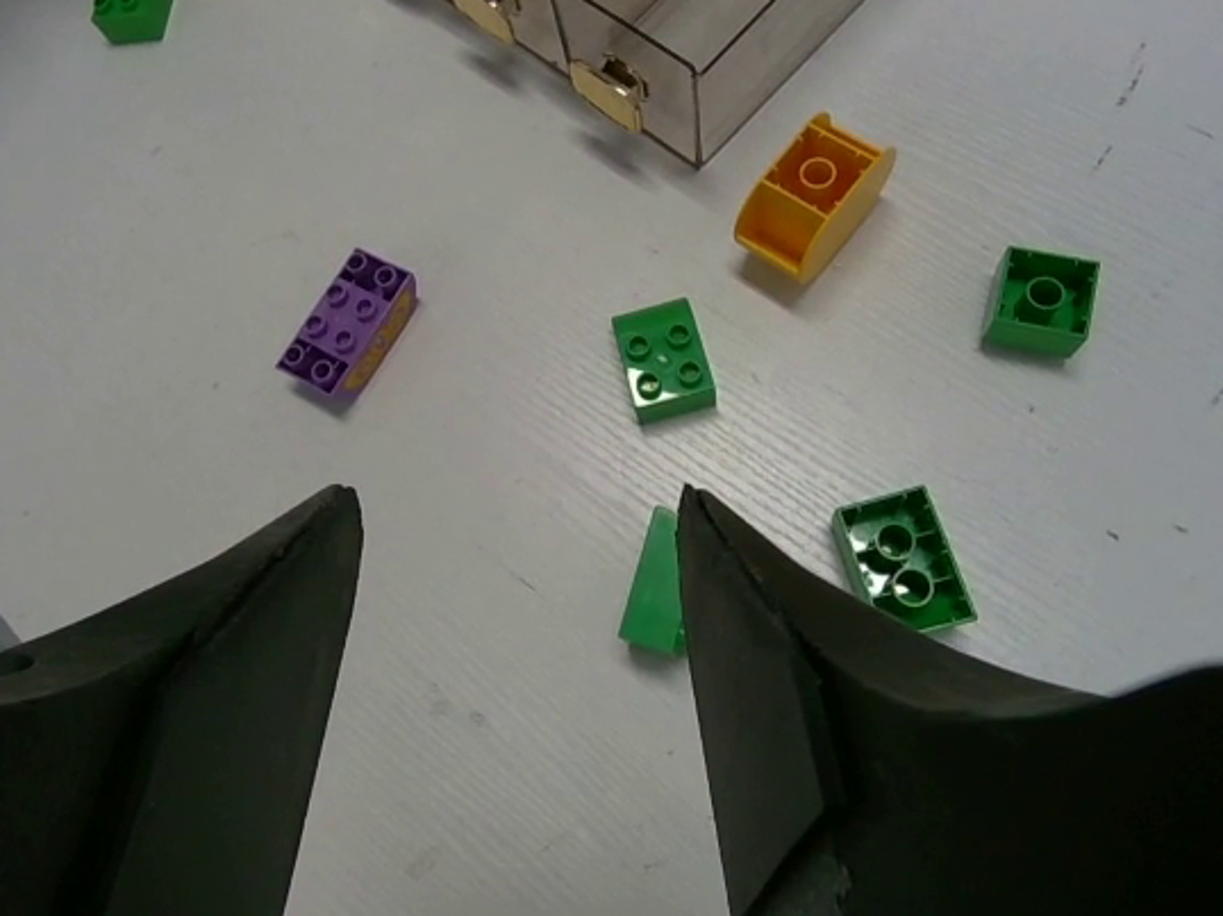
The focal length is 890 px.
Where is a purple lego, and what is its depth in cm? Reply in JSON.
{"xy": [339, 346], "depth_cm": 36.8}
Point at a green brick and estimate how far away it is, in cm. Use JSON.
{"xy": [658, 339], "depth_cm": 34.5}
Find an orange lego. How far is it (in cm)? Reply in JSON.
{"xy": [814, 198], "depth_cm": 33.4}
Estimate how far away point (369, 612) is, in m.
0.351
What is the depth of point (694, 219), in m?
0.383
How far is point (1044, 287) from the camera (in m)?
0.324
